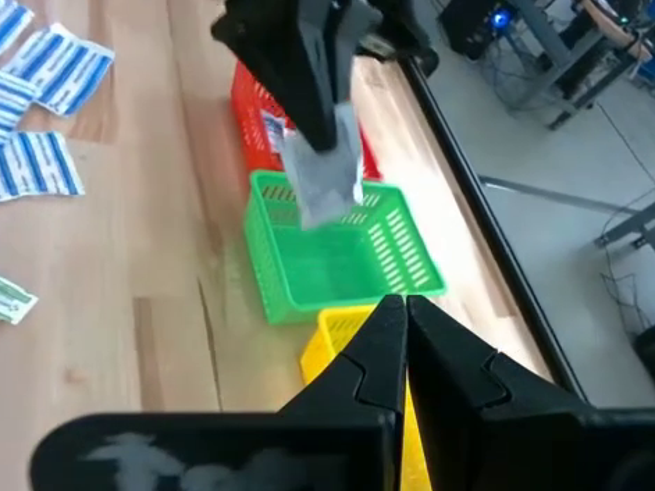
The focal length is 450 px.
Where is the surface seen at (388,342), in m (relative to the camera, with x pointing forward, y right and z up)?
(0.078, 0.011, -0.017)

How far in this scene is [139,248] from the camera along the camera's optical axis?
1.060 ft

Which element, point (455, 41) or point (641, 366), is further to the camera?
point (455, 41)

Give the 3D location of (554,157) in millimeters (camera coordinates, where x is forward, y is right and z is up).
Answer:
(3205, 1691, 654)

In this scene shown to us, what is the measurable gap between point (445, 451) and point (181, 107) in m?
0.40

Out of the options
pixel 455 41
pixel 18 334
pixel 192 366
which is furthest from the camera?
pixel 455 41

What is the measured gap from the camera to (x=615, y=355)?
7.124ft

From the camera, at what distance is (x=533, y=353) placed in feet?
1.57

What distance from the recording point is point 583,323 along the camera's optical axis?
2190 millimetres

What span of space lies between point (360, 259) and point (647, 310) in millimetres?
2845

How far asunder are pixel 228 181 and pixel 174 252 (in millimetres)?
88

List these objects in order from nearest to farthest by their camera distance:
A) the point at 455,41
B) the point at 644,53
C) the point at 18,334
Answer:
the point at 18,334
the point at 644,53
the point at 455,41

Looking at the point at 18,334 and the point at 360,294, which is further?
the point at 360,294

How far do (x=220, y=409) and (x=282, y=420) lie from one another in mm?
279

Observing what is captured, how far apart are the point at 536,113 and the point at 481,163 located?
1.31m

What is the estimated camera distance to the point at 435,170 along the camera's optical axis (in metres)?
0.58

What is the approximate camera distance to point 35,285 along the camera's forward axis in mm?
279

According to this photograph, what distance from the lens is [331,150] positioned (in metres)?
0.23

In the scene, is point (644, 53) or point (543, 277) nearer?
point (543, 277)

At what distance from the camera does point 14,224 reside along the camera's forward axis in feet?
0.96

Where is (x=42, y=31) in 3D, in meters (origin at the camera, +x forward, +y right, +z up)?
(0.379, -0.226, 0.171)

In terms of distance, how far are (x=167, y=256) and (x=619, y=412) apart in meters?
0.33

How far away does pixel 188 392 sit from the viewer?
288 mm
